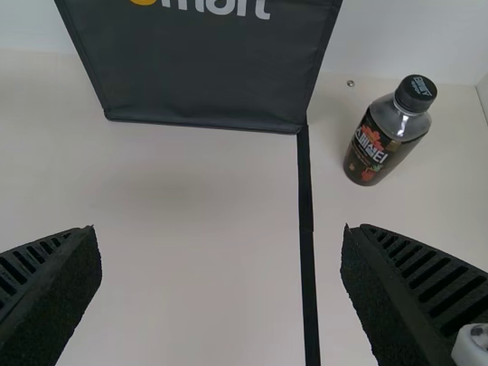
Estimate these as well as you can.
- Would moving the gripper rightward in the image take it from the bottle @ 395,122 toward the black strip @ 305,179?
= no
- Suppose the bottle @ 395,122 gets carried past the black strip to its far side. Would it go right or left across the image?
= left
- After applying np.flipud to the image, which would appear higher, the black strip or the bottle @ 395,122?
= the black strip
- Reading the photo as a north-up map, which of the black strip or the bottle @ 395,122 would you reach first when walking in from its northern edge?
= the bottle
